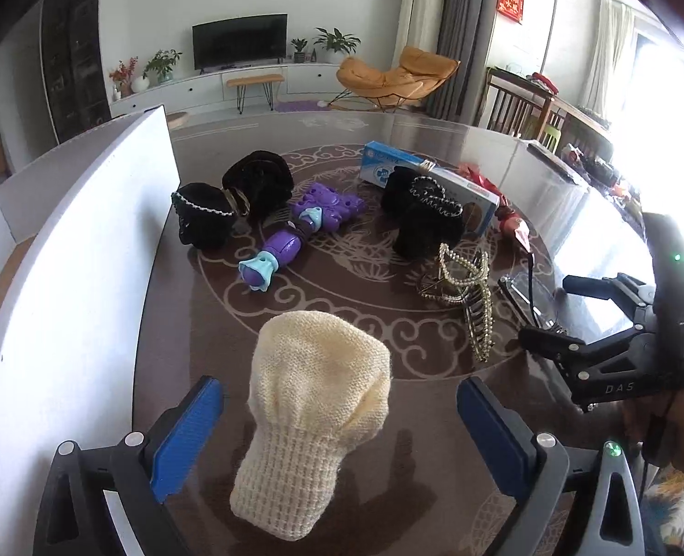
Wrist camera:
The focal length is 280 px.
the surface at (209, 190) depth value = 0.212 metres
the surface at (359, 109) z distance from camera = 2.040 metres
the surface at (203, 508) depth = 0.101 metres
